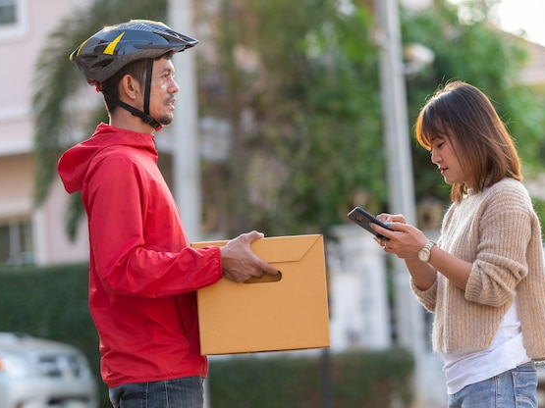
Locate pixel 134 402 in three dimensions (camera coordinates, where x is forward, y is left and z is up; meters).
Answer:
(3.31, 0.42, -0.61)

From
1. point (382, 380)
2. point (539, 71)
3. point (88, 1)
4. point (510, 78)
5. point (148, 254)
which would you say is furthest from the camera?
point (539, 71)

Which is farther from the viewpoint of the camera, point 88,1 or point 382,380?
point 88,1

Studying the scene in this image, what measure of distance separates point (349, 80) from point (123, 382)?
14.1 metres

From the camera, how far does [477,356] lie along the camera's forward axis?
360cm

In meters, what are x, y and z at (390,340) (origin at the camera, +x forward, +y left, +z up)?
(15.92, -1.73, -2.01)

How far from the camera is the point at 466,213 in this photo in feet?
12.4

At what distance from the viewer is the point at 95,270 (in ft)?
11.2

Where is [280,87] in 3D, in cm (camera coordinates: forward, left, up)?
(1670, -12, 179)

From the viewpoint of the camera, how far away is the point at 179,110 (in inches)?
437

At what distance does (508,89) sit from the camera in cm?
1920

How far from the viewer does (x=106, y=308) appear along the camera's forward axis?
3.38 m

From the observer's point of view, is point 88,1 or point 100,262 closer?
point 100,262

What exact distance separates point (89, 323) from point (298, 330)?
30.7 ft

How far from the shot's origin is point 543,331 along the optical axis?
3560 millimetres

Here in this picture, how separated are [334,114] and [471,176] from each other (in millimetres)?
12966

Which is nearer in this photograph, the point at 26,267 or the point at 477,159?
the point at 477,159

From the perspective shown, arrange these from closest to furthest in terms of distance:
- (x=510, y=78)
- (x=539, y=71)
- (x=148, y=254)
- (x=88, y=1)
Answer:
(x=148, y=254)
(x=88, y=1)
(x=510, y=78)
(x=539, y=71)

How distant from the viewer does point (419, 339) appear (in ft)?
43.0

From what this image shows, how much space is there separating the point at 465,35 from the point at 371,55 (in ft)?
18.1

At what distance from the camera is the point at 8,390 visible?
943cm

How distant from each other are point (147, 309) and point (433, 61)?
55.2ft

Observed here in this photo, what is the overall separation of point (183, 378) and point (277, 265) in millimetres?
455
